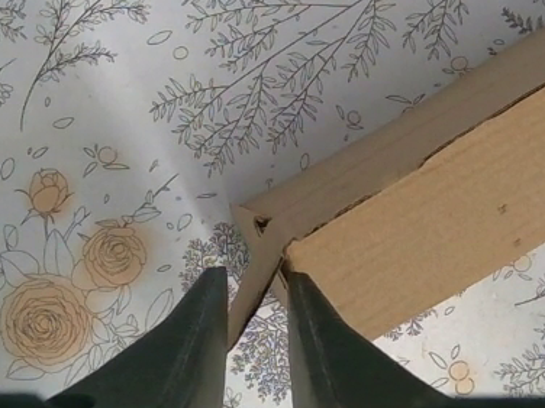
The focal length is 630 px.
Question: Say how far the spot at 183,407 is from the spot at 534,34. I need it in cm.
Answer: 26.6

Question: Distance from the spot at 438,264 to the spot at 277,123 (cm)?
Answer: 11.4

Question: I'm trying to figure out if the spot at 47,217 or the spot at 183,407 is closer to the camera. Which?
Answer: spot at 183,407

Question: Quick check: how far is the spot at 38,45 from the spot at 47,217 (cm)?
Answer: 7.5

